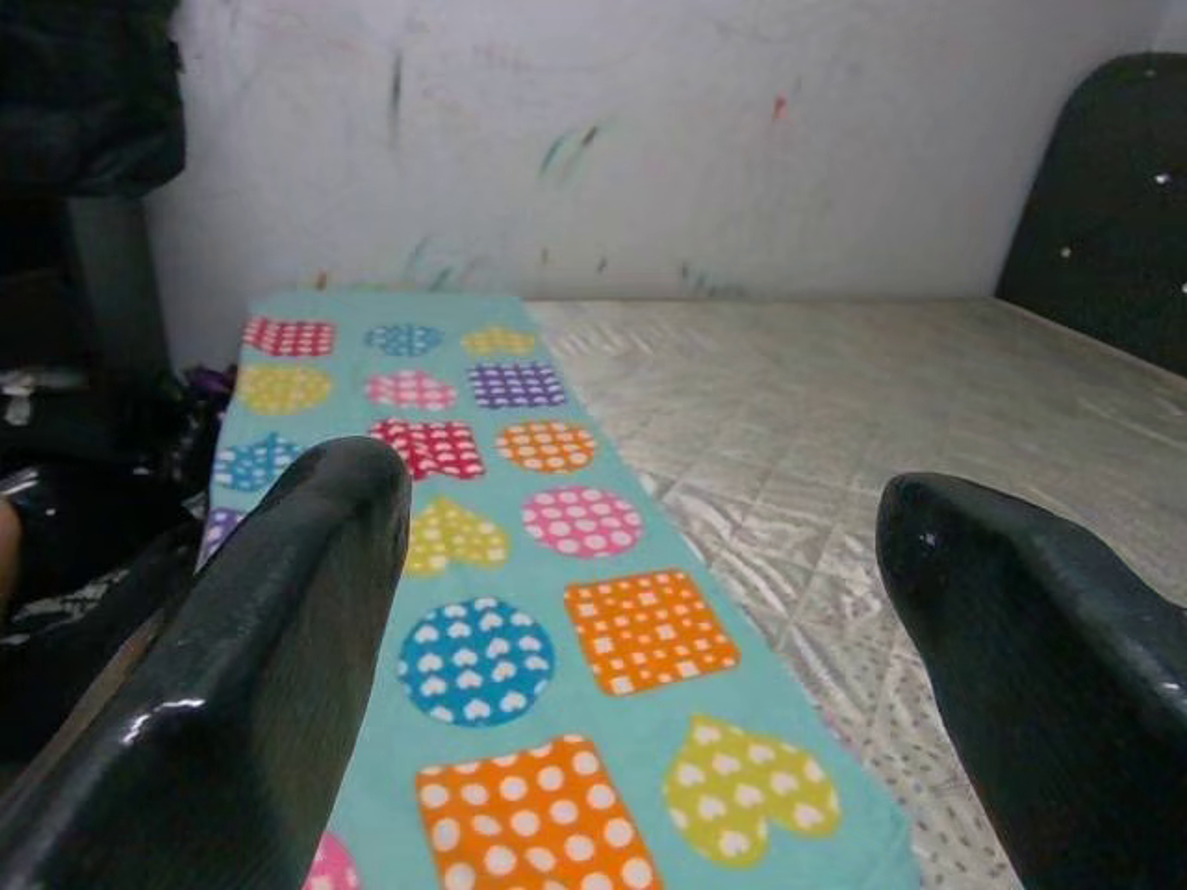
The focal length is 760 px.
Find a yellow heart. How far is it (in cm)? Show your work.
Pixel: (731, 779)
Opposite edges: (672, 766), (824, 836)
Size in the image = √((824 - 672)² + (836 - 766)²) = 167 px
Actual size ≈ 11.3 cm
Distance from the camera = focal length × actual size / size in the image = 760 × 11.3 / 167 = 51.4 cm
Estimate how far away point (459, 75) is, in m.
1.270
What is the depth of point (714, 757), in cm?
57.2
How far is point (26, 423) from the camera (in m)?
0.958
